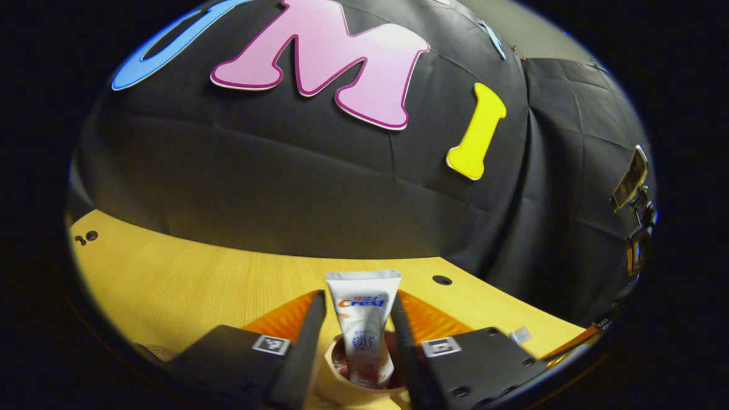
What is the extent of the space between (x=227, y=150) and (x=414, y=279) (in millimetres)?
448

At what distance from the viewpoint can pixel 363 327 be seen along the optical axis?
103mm

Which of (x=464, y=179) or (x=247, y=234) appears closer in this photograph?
(x=247, y=234)

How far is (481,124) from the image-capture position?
40.8 cm

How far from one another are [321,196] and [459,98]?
403 mm

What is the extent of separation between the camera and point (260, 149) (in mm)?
263

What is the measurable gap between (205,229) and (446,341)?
393 mm

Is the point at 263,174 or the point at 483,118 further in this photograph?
the point at 483,118

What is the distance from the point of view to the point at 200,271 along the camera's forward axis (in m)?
0.215

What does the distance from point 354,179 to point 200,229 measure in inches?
12.28

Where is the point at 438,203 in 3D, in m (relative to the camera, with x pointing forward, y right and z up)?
(0.440, 0.173, 0.005)

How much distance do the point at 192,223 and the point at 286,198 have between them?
20.0cm

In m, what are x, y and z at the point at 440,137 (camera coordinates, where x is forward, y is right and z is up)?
(0.374, 0.160, 0.161)

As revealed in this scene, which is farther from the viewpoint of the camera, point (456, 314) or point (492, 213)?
point (492, 213)

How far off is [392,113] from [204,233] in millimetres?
429

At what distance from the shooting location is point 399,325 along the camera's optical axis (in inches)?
3.54

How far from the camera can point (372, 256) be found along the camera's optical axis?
0.432 metres

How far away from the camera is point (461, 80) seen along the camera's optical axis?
0.344m

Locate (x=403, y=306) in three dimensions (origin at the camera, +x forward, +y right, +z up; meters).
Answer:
(0.112, 0.026, -0.076)

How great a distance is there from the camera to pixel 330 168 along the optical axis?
319 mm

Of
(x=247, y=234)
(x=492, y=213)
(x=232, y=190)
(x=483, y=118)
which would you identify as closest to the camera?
(x=232, y=190)

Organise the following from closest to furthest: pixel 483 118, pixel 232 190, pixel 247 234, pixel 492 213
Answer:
1. pixel 232 190
2. pixel 247 234
3. pixel 483 118
4. pixel 492 213

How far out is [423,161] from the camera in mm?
380
